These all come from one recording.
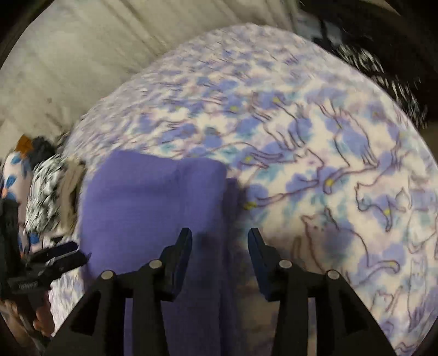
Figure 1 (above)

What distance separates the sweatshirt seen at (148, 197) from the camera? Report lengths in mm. 149 millimeters
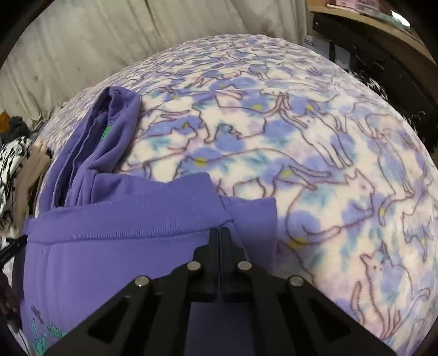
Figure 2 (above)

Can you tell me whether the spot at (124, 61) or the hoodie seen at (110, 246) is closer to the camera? the hoodie seen at (110, 246)
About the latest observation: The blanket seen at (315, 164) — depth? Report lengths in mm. 157 millimeters
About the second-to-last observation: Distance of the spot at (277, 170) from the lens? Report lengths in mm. 211 millimeters
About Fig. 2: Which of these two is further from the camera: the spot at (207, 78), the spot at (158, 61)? the spot at (158, 61)
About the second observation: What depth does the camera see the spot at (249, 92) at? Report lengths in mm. 241 millimeters
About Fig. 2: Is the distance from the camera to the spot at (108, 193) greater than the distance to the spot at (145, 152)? no
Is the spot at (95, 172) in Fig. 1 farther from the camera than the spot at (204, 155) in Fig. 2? yes
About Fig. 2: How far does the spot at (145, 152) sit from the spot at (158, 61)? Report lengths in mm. 544 millimeters
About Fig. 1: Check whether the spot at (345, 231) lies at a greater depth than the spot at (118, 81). no
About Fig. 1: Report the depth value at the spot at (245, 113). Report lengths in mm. 274 millimeters
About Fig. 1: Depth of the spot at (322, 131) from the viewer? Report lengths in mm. 202 millimeters
